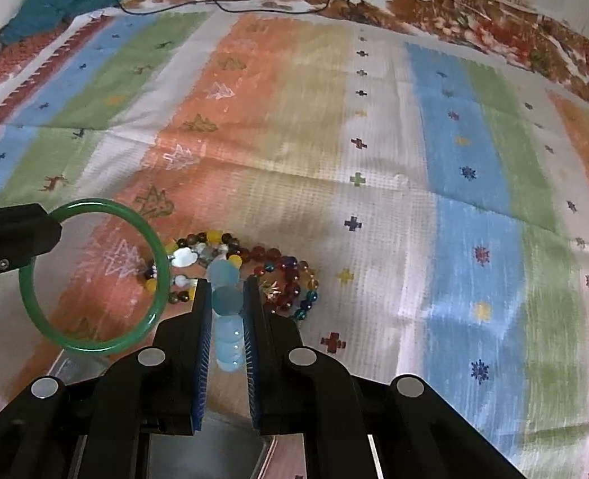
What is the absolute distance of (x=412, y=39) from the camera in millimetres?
563

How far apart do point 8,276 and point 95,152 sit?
0.176m

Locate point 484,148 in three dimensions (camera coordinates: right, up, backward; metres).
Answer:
(0.261, 0.112, -0.404)

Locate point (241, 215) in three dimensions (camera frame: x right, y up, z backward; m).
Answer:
(-0.050, 0.022, -0.320)

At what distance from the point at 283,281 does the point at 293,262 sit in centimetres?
1.8

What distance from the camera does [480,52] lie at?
1.892 feet

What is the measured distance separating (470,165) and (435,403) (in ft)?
1.271

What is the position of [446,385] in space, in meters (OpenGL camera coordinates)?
(0.128, -0.119, -0.246)

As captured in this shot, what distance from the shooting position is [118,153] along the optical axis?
13.55 inches

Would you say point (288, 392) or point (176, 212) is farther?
point (176, 212)

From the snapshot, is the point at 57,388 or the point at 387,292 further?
the point at 387,292

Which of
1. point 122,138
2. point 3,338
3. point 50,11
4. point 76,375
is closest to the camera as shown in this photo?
point 76,375

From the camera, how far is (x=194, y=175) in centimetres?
33.8

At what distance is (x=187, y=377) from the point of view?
0.235 feet

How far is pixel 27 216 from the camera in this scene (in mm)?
117

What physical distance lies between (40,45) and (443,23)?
0.896m

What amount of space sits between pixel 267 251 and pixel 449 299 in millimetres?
172

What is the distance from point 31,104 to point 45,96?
28 mm

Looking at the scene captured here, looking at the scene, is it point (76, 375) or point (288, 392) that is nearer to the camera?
point (288, 392)

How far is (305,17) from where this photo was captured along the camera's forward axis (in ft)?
1.853

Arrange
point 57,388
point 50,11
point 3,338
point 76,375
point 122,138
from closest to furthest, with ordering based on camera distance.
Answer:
point 57,388 → point 76,375 → point 3,338 → point 122,138 → point 50,11

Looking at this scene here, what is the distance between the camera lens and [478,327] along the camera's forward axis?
0.908 feet

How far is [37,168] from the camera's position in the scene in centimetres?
32.5
